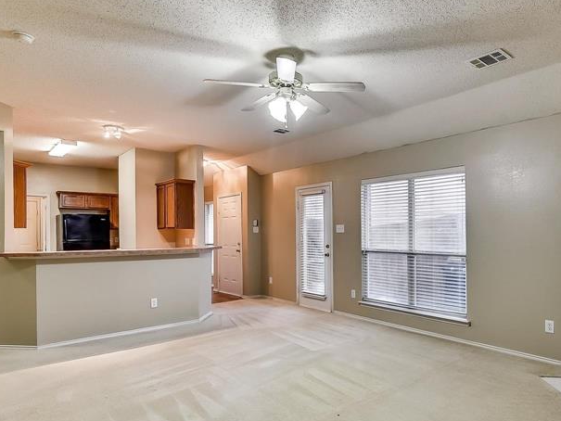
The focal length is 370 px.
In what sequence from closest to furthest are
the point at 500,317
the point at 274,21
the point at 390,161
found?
the point at 274,21
the point at 500,317
the point at 390,161

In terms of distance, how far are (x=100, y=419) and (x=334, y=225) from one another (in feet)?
13.3

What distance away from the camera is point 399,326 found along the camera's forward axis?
15.5 ft

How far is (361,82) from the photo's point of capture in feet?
11.2

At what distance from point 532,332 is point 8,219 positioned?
228 inches

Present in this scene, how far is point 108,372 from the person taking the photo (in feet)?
11.4

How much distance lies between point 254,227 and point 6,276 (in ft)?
12.9

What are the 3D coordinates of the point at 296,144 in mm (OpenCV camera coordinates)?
(292, -1009, 5815)

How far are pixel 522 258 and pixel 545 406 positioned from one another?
1597 mm

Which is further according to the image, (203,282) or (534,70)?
(203,282)

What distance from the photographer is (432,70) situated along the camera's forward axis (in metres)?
3.13

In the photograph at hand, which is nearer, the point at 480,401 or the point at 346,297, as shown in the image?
the point at 480,401

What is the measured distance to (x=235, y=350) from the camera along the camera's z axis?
13.0 ft

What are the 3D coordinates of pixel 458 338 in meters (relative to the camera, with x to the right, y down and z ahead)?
(2.12, 1.52, 4.06)

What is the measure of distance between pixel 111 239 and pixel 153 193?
97.8 inches

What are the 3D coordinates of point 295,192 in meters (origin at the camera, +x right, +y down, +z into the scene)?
(0.32, -0.30, 6.63)

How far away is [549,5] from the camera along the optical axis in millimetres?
2172

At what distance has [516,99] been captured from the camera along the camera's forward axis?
134 inches

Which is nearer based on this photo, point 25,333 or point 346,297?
point 25,333

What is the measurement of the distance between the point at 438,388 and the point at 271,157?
460 cm

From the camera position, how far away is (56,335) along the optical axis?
439 centimetres

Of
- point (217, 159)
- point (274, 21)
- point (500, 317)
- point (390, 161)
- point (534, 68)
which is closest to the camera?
point (274, 21)

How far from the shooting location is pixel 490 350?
3.70 metres
